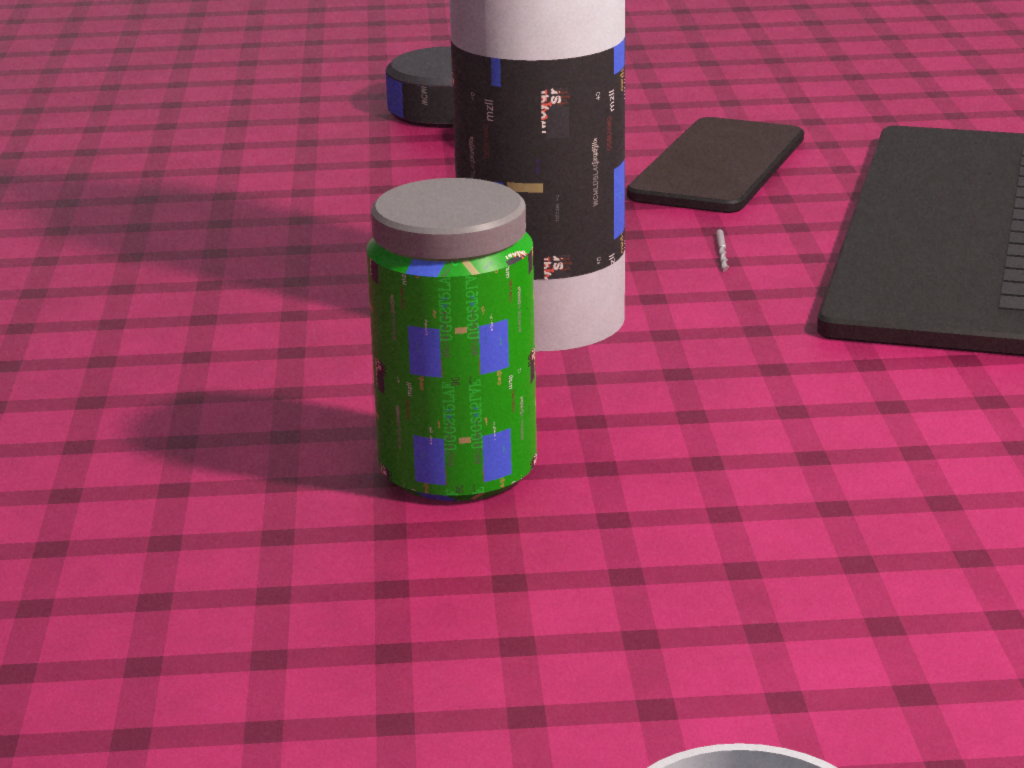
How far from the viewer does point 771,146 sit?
4.372 ft

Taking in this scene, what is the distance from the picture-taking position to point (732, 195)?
4.106 ft

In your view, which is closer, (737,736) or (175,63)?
(737,736)

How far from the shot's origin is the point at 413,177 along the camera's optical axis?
1318 millimetres

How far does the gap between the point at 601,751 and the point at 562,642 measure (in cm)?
7.5

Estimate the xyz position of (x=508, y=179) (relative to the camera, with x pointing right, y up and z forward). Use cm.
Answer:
(-0.2, 10.2, 103.4)

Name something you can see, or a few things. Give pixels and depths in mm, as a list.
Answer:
- jar [453,337]: 885 mm

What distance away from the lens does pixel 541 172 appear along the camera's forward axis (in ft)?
3.377

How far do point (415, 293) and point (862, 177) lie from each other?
19.80 inches

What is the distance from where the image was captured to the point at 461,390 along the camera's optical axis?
0.896 meters

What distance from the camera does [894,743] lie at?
752mm

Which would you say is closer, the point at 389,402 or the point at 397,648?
the point at 397,648

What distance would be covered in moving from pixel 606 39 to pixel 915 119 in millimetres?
447

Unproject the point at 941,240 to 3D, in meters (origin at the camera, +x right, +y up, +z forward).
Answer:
(0.242, 0.081, 1.167)

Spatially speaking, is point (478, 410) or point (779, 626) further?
point (478, 410)

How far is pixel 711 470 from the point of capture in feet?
3.108

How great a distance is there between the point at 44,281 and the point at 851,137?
21.20 inches

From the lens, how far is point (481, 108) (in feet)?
3.368
